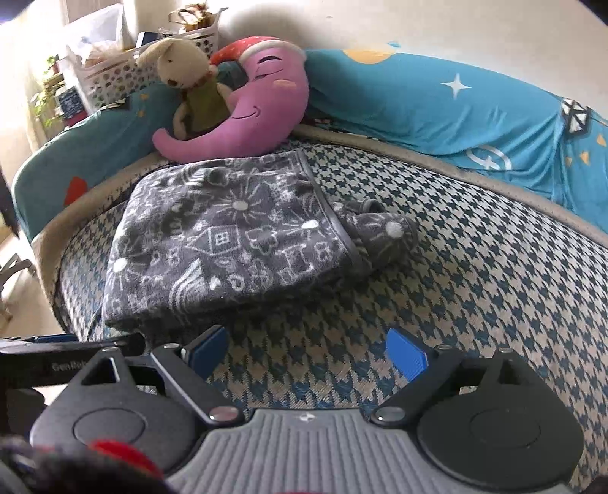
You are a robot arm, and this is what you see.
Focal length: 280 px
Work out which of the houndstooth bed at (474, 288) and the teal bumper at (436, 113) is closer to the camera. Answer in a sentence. Of the houndstooth bed at (474, 288) and the teal bumper at (436, 113), the camera is closer to the houndstooth bed.
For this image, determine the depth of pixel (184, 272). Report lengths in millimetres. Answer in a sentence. Pixel (184, 272) sits 215 millimetres from the camera.
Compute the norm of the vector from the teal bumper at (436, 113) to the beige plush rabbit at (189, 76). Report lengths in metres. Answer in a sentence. From the teal bumper at (436, 113) to the beige plush rabbit at (189, 76) it is 0.450 metres.
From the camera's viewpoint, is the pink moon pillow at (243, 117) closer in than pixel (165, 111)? Yes
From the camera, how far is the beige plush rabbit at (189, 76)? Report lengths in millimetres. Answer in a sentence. Seen from the camera, the beige plush rabbit at (189, 76) lies at a depth of 421 millimetres.
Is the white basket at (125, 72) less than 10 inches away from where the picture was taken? No
